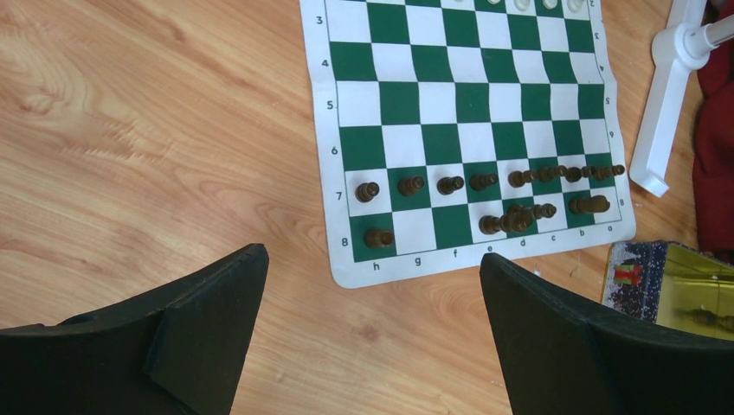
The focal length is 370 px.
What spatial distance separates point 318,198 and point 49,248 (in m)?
0.180

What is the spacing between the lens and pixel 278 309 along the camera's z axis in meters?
0.281

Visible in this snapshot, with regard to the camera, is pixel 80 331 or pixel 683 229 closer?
pixel 80 331

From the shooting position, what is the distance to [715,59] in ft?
1.457

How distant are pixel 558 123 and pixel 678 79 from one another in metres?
0.167

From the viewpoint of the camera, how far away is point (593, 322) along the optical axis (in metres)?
0.079

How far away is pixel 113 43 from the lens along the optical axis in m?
0.259

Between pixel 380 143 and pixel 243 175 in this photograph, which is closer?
pixel 243 175

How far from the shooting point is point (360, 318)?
0.983ft

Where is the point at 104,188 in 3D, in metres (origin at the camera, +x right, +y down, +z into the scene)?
(-0.183, -0.015, 0.251)

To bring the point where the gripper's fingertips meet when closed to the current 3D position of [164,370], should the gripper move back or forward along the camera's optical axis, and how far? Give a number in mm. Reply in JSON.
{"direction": "back", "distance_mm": 71}

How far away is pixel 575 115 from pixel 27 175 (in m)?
0.464

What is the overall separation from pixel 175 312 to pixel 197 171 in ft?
0.694

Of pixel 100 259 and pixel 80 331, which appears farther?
pixel 100 259

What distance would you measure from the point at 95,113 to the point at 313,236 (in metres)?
0.173

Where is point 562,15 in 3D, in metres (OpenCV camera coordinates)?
(0.200, -0.207, 0.391)

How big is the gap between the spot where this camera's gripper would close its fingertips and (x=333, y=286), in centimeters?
15.4

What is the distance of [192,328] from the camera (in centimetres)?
9.1

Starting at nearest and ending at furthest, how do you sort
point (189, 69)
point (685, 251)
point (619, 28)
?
point (189, 69) < point (685, 251) < point (619, 28)

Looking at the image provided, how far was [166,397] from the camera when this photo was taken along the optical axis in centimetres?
8.0

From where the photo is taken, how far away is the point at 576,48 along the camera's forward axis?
0.394m

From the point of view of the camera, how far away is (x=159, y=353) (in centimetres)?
7.7

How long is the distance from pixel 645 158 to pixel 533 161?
13.5 cm

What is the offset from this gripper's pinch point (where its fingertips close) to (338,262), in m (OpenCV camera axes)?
(-0.027, 0.022, 0.147)

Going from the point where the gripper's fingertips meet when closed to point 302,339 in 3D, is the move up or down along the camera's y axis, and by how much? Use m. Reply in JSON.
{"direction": "down", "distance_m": 0.079}

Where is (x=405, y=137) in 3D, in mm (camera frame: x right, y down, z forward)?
(28, -64, 323)

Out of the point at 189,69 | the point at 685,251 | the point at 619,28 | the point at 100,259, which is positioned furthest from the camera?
the point at 619,28
